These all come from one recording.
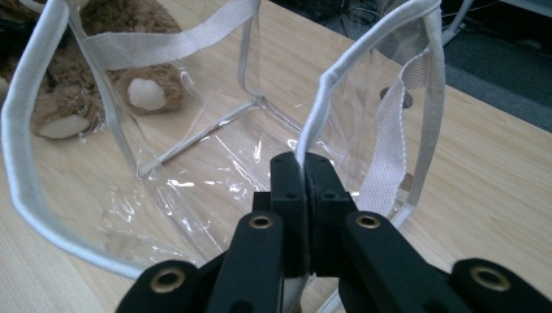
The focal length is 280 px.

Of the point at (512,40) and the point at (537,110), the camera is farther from the point at (512,40).
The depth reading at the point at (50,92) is 33 cm.
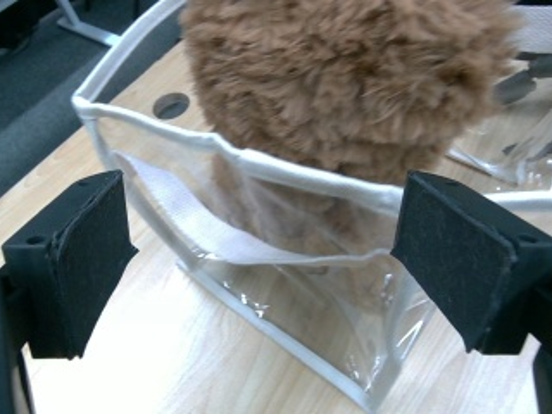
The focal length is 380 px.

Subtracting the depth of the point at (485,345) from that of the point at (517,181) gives 29 cm.
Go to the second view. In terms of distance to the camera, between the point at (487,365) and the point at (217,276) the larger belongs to the point at (217,276).
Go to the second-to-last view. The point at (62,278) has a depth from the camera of 26 cm.
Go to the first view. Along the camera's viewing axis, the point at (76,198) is 31 cm out.
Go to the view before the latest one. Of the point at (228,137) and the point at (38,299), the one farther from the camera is the point at (228,137).
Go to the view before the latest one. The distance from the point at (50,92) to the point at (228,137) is 21 cm.
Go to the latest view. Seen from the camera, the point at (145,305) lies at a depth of 33 cm.
